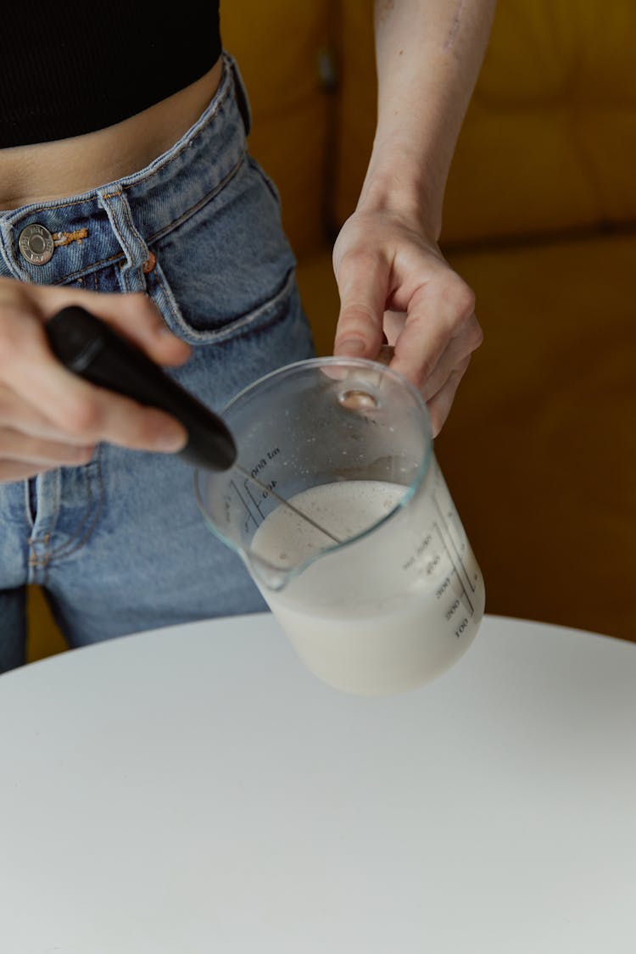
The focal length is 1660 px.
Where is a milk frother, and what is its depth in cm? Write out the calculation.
Position in the image: (147, 388)
Opposite edges: (53, 317), (337, 540)
Apparent size = sqrt((337 - 53)^2 + (540 - 317)^2) = 361 px
Real size: about 13.4 cm
Distance = focal length * real size / apparent size = 1660 * 13.4 / 361 = 61.6 cm
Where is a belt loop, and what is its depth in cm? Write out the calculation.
Position in the image: (127, 241)
Opposite edges: (112, 191), (141, 291)
Apparent size = sqrt((141 - 112)^2 + (291 - 191)^2) = 104 px
Real size: about 5.1 cm
Distance = focal length * real size / apparent size = 1660 * 5.1 / 104 = 81.4 cm
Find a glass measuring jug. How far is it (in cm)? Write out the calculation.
Position in the image: (366, 518)
Opposite edges: (281, 369), (418, 684)
Apparent size = sqrt((418 - 281)^2 + (684 - 369)^2) = 344 px
Real size: about 15.3 cm
Distance = focal length * real size / apparent size = 1660 * 15.3 / 344 = 73.8 cm
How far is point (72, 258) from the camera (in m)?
0.808
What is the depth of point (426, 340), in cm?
77.6
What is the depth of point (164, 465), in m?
0.908
